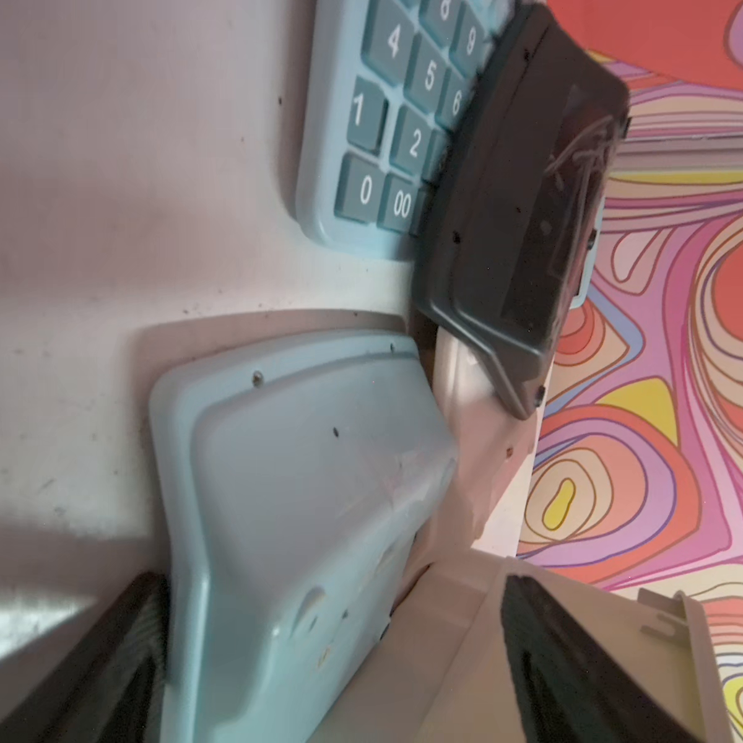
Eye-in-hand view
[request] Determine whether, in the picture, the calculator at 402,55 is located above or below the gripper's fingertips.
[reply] Above.
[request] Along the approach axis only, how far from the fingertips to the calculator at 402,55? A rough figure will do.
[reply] About 3 inches.
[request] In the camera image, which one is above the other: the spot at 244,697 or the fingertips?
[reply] The fingertips.
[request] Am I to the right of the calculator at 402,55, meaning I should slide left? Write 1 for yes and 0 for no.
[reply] 0
